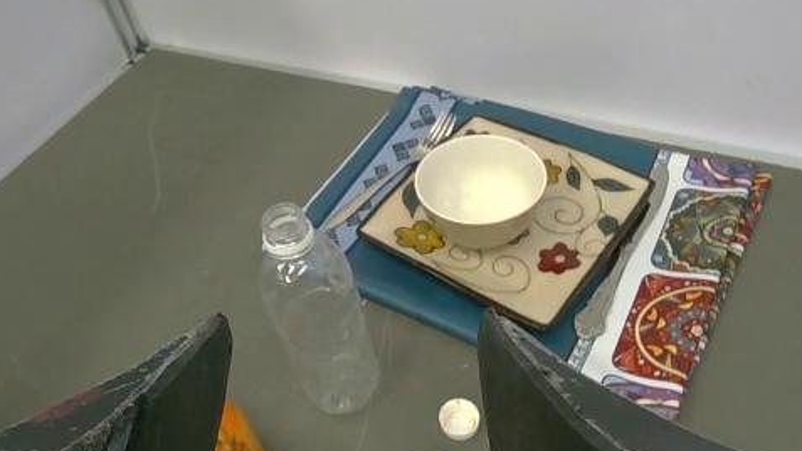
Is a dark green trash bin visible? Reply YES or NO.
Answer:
NO
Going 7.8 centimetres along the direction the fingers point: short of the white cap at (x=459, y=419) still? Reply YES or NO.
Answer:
YES
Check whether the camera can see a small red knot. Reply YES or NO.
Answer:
NO
